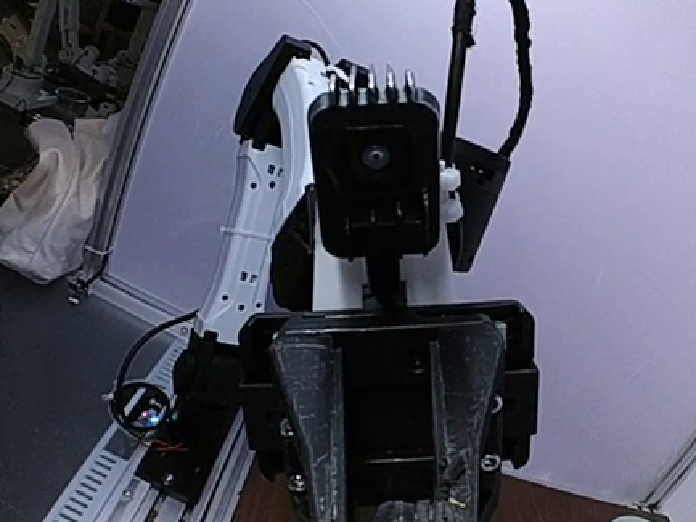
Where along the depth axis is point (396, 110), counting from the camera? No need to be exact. Roughly 143 millimeters.
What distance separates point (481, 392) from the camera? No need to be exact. Roughly 139 millimeters from the viewpoint.
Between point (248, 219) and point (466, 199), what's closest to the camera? I'd say point (466, 199).
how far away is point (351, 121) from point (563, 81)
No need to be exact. I'd say 567 millimeters.
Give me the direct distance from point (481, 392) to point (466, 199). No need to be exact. approx 120 millimeters
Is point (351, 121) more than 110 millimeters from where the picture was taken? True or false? True.
